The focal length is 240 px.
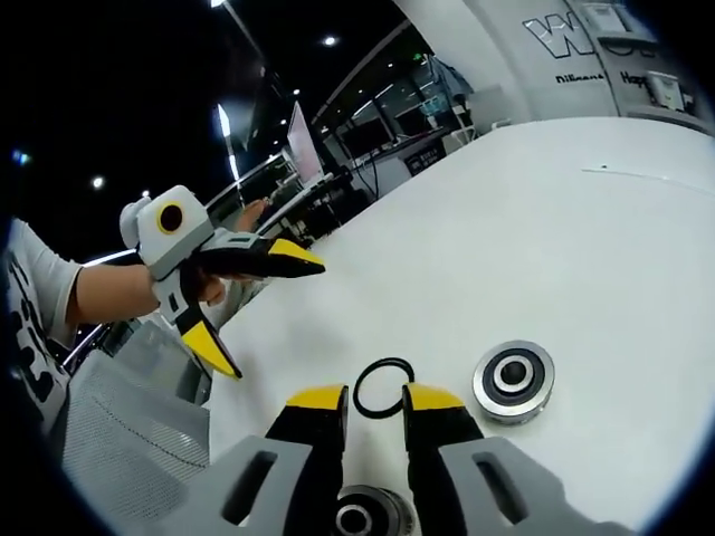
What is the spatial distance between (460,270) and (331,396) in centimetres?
15.5

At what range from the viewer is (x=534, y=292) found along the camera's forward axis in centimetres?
13.4

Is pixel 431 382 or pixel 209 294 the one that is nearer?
pixel 431 382

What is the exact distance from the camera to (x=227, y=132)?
9.122 ft

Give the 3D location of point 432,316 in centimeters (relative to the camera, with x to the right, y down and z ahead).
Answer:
(5.0, 3.2, 17.3)

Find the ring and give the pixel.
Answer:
(383, 389)

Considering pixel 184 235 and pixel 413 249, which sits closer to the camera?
pixel 184 235

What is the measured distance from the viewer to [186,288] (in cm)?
16.3

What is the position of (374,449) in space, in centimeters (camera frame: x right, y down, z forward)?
(0.4, 9.9, 10.8)

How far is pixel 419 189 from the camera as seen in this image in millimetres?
477

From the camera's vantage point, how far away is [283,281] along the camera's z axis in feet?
1.444

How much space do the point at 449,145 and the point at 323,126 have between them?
3.529m

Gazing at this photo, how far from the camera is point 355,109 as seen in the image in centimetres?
369.9

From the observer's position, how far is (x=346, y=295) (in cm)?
27.0

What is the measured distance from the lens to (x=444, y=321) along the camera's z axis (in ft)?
0.534

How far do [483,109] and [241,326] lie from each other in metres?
2.332

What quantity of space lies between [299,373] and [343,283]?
13.3 cm

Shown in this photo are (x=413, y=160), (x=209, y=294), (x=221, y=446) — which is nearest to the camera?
(x=221, y=446)
